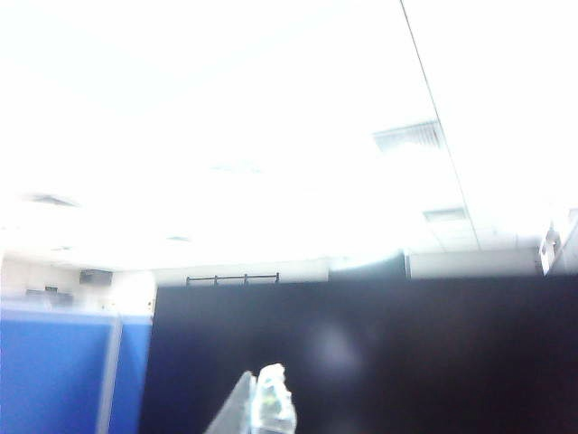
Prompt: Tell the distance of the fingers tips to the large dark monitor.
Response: 407 mm

